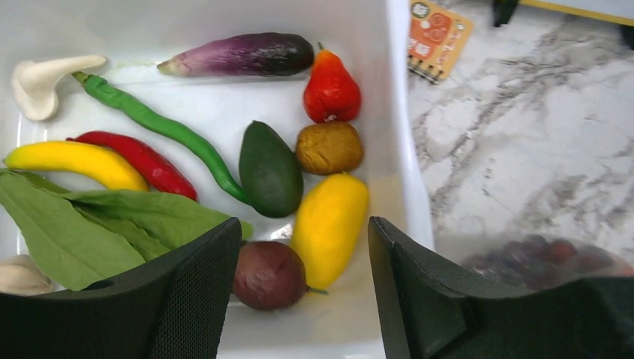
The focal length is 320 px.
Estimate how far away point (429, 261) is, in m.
0.092
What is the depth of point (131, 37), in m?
0.333
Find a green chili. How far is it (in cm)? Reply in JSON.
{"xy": [108, 95], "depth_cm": 34.2}
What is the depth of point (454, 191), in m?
0.344
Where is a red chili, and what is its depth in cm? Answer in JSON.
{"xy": [157, 170], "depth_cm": 32.0}
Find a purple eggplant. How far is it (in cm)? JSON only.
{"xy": [267, 54], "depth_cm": 32.6}
